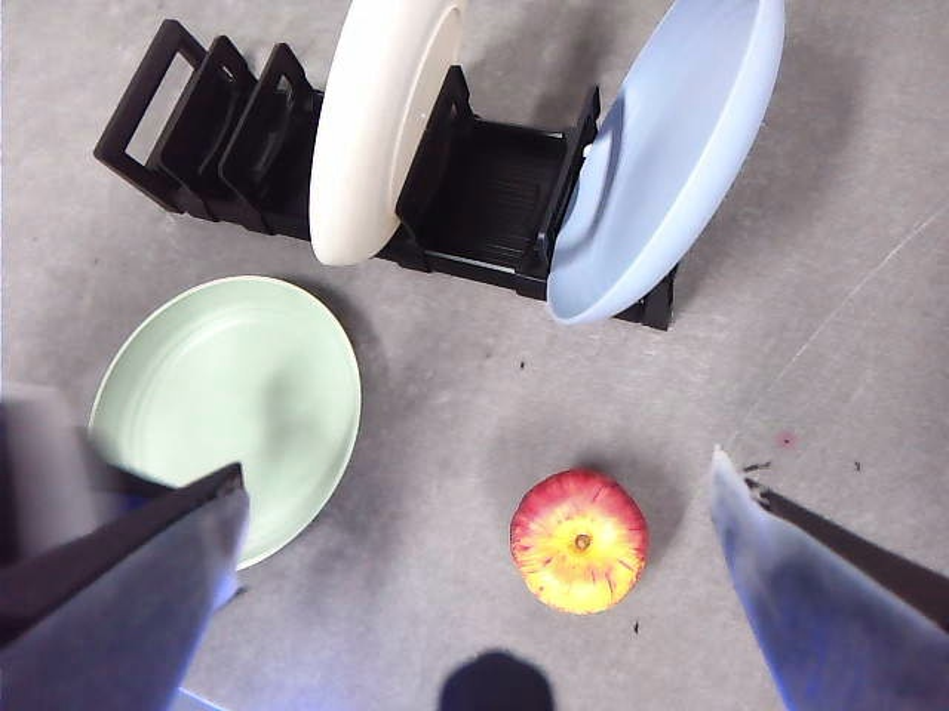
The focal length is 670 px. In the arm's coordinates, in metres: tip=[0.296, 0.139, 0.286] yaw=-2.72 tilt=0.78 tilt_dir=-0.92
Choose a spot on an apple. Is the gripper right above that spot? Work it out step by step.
Apple: at (579, 542)
Where the gripper would land: (576, 565)
Error right in the picture: about 0.002 m
Error up in the picture: about 0.011 m
Picture right, in the arm's axes = (cos(yaw), sin(yaw)) = (cos(-2.72), sin(-2.72)) = (-0.912, -0.409)
Picture up, in the arm's axes = (-sin(yaw), cos(yaw)) = (0.409, -0.912)
Move = error right * picture right + error up * picture up = 0.002 * (-0.912, -0.409) + 0.011 * (0.409, -0.912) = (0.003, -0.011) m
New position = tip + move = (0.296, 0.139) + (0.003, -0.011) = (0.299, 0.128) m
Distance to move = sqrt(0.003^2 + (-0.011)^2) = 0.011 m
Lined up (within 0.02 m)? 0.011 < 0.02, so yes
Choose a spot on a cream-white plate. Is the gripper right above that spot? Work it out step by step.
Cream-white plate: at (378, 126)
Where the gripper would land: (576, 565)
Error right in the picture: about -0.073 m
Error up in the picture: about 0.183 m
Picture right, in the arm's axes = (cos(yaw), sin(yaw)) = (cos(-2.72), sin(-2.72)) = (-0.912, -0.409)
Picture up, in the arm's axes = (-sin(yaw), cos(yaw)) = (0.409, -0.912)
Move = error right * picture right + error up * picture up = -0.073 * (-0.912, -0.409) + 0.183 * (0.409, -0.912) = (0.141, -0.137) m
New position = tip + move = (0.296, 0.139) + (0.141, -0.137) = (0.437, 0.002) m
Distance to move = sqrt(0.141^2 + (-0.137)^2) = 0.197 m
Lined up (within 0.02 m)? 0.197 >= 0.02, so no
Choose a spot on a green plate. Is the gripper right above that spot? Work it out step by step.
Green plate: at (229, 408)
Where the gripper would land: (576, 565)
Error right in the picture: about -0.240 m
Error up in the picture: about 0.111 m
Picture right, in the arm's axes = (cos(yaw), sin(yaw)) = (cos(-2.72), sin(-2.72)) = (-0.912, -0.409)
Picture up, in the arm's axes = (-sin(yaw), cos(yaw)) = (0.409, -0.912)
Move = error right * picture right + error up * picture up = -0.240 * (-0.912, -0.409) + 0.111 * (0.409, -0.912) = (0.264, -0.003) m
New position = tip + move = (0.296, 0.139) + (0.264, -0.003) = (0.560, 0.136) m
Distance to move = sqrt(0.264^2 + (-0.003)^2) = 0.264 m
Lined up (within 0.02 m)? 0.264 >= 0.02, so no
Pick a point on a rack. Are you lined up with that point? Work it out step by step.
Rack: at (178, 120)
Where the gripper would land: (576, 565)
Error right in the picture: about -0.261 m
Error up in the picture: about 0.297 m
Picture right, in the arm's axes = (cos(yaw), sin(yaw)) = (cos(-2.72), sin(-2.72)) = (-0.912, -0.409)
Picture up, in the arm's axes = (-sin(yaw), cos(yaw)) = (0.409, -0.912)
Move = error right * picture right + error up * picture up = -0.261 * (-0.912, -0.409) + 0.297 * (0.409, -0.912) = (0.360, -0.164) m
New position = tip + move = (0.296, 0.139) + (0.360, -0.164) = (0.656, -0.025) m
Distance to move = sqrt(0.360^2 + (-0.164)^2) = 0.396 m
Lined up (within 0.02 m)? 0.396 >= 0.02, so no
